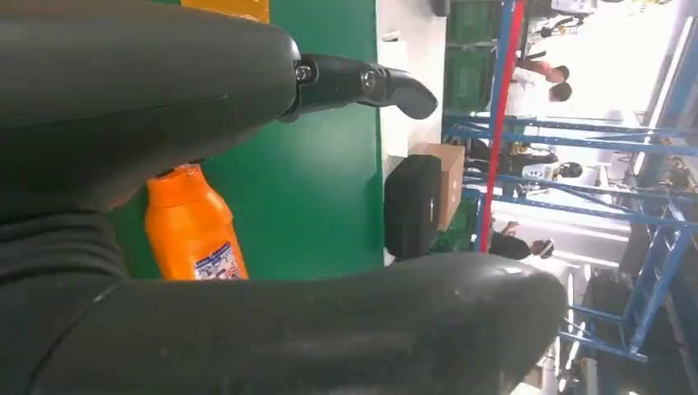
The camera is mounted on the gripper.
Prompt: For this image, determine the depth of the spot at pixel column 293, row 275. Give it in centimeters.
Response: 62.7 centimeters

